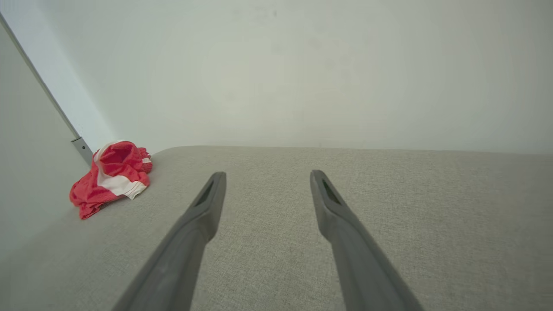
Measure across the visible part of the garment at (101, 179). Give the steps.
Physical span: about 17.4 cm
Edge pixels: (69, 193), (150, 159)
Apparent span = sqrt((150 - 69)^2 + (193 - 159)^2) = 88 px
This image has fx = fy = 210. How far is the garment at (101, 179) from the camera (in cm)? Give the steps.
Depth = focal length * physical span / apparent span = 210 * 17.4 / 88 = 41.5 cm
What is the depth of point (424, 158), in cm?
28.1
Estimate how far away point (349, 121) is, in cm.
49.4
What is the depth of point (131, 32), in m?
0.627
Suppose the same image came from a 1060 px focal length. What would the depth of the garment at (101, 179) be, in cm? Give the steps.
Depth = focal length * physical span / apparent span = 1060 * 17.4 / 88 = 209.6 cm
